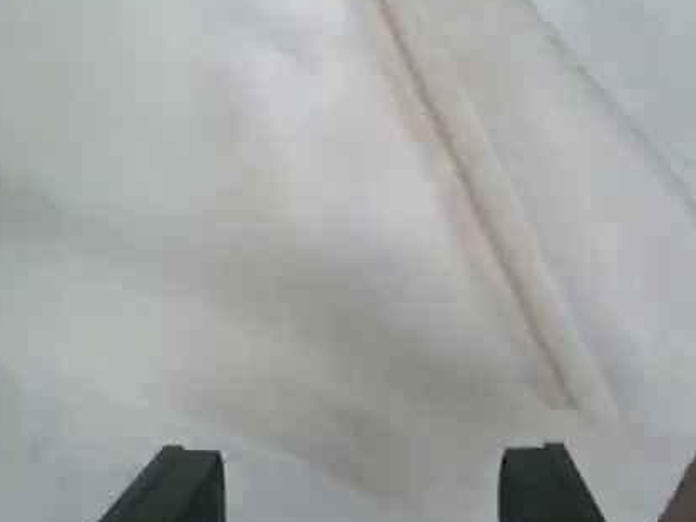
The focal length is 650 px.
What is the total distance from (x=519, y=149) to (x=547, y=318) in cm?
8.8

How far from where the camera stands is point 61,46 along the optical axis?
0.314 m

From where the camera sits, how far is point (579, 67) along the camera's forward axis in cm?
31.4

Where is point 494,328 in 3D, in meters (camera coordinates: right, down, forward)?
(0.077, 0.036, 0.336)

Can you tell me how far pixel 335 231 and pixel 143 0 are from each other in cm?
14.1

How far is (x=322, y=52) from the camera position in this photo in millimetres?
314

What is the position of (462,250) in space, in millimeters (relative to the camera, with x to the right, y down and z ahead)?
(59, -6, 330)

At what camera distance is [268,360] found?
0.337 meters

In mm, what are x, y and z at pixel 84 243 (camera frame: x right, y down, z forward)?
(-127, -9, 327)

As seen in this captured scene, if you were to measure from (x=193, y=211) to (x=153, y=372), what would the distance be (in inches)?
3.31

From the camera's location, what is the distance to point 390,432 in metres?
0.343

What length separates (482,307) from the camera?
0.334m

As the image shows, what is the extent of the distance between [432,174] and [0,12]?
8.48 inches

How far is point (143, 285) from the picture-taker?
1.085ft

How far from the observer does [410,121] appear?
1.049ft

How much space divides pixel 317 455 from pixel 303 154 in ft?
0.514

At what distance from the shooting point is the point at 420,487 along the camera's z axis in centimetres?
34.7

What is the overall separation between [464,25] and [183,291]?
19.0 cm
